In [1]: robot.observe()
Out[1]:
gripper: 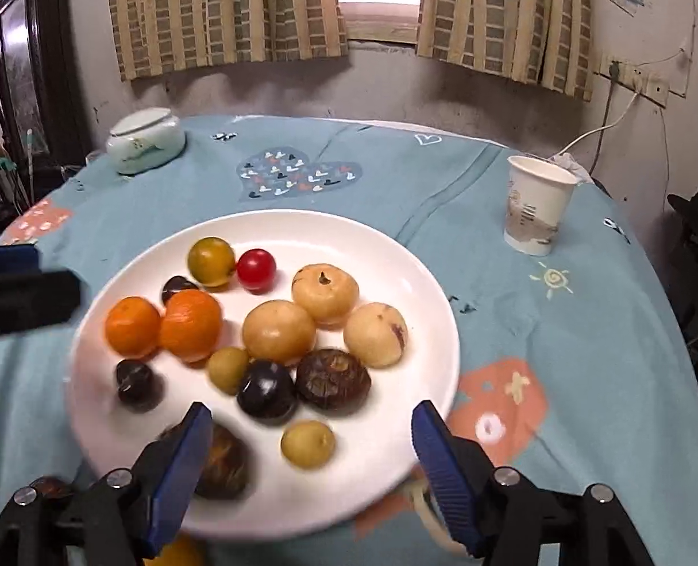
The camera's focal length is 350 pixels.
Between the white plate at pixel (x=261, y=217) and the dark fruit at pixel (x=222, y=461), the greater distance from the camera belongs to the white plate.
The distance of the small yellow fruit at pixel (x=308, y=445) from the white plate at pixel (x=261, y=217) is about 201 mm.
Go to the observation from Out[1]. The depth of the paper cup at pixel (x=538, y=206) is 284 mm.
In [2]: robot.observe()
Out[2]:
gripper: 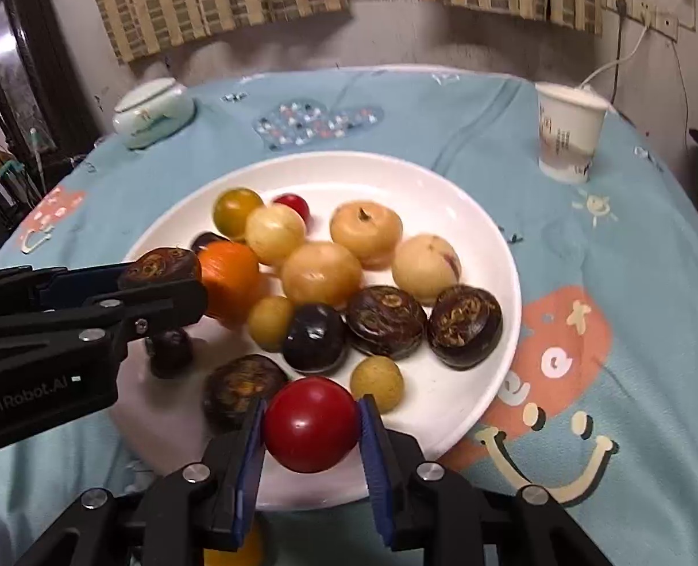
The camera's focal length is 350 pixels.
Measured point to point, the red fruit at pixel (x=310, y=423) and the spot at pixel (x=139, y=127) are 520 mm apart.
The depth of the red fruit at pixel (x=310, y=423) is 97 mm.
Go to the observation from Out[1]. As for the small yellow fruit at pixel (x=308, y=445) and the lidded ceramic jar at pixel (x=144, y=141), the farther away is the lidded ceramic jar.
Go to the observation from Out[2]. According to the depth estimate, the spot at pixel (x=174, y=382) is 178 mm from the camera.
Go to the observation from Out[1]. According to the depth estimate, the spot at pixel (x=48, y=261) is 301 mm from the camera.
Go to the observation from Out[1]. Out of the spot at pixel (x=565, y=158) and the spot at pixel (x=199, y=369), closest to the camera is the spot at pixel (x=199, y=369).
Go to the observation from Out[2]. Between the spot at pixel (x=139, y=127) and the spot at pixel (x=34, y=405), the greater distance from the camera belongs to the spot at pixel (x=139, y=127).
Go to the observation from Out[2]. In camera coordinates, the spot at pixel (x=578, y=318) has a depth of 172 mm.
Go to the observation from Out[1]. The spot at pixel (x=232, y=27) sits 788 mm from the camera.
